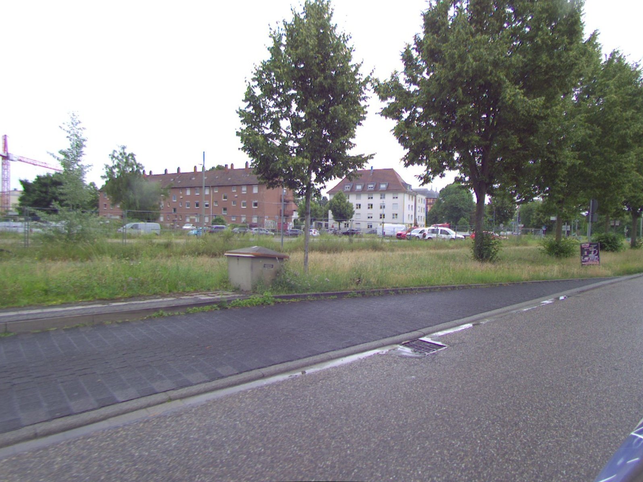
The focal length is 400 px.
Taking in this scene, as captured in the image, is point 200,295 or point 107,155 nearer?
point 200,295

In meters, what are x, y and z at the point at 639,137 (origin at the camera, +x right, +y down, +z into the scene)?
(16.75, -5.23, 20.84)

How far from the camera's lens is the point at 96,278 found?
795 centimetres

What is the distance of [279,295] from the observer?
8018 millimetres

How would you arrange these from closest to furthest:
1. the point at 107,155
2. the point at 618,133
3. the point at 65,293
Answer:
the point at 65,293 < the point at 618,133 < the point at 107,155

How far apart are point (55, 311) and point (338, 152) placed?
782cm

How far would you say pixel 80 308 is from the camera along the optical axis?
617cm

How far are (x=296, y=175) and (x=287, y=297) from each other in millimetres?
2908

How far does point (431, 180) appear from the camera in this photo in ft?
63.7

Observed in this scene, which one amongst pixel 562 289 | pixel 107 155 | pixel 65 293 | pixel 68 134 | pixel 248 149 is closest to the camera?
pixel 65 293

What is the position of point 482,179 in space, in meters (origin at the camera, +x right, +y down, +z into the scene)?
(7.03, -2.58, 17.36)

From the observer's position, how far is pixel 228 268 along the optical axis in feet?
30.1

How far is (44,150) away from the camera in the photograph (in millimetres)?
15977

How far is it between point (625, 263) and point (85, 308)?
70.0 feet

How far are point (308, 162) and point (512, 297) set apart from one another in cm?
587

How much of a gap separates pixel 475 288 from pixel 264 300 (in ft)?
19.2

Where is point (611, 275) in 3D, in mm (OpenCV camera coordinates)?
(10676, 1231, 14677)

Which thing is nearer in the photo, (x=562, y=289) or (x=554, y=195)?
(x=562, y=289)

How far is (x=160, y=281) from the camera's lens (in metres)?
8.63

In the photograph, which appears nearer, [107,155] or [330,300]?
[330,300]

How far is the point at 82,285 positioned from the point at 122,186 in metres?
59.7

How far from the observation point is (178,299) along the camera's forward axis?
7.07 m

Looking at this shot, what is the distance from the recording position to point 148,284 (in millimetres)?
8229
